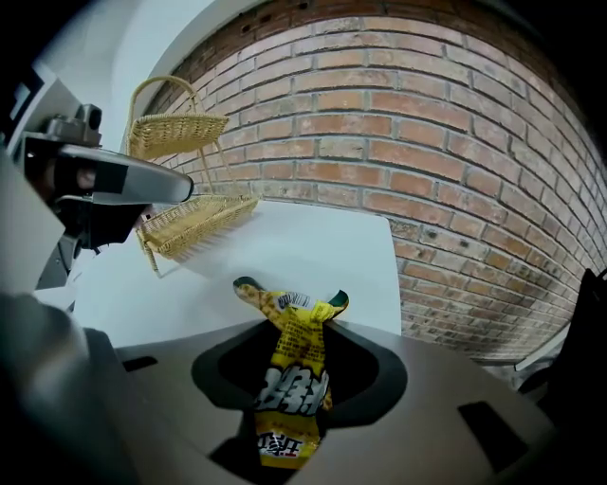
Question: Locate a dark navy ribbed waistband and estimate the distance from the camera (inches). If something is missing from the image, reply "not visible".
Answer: not visible

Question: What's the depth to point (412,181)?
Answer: Looks like 10.6 inches.

